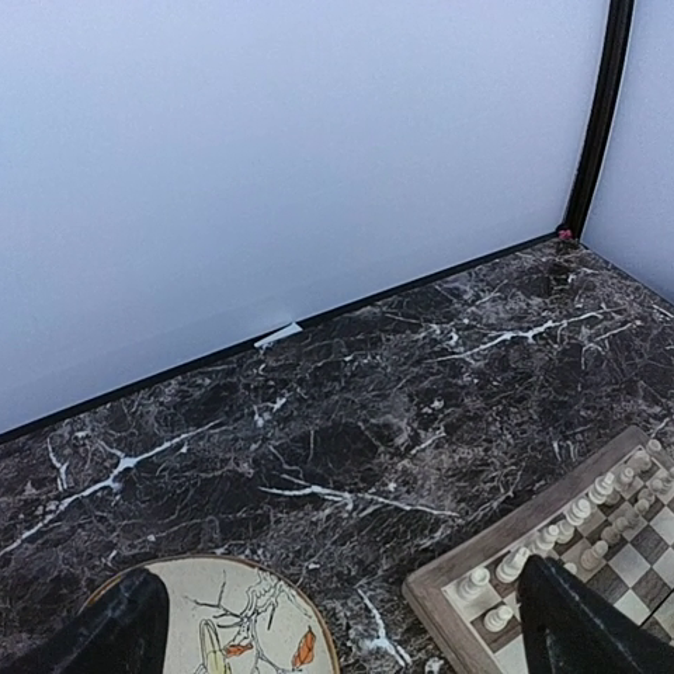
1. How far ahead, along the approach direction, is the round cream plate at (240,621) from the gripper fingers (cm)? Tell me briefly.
Something like 13.2 cm.
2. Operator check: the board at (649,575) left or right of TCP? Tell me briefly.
I'm going with right.
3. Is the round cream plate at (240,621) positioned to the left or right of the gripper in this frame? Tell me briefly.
I'm going with left.
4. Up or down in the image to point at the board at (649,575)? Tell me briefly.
Should be down.
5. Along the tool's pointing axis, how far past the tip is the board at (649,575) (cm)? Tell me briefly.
The board at (649,575) is 13.4 cm ahead.
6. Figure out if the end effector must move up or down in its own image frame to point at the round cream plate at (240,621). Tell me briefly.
Shift down.
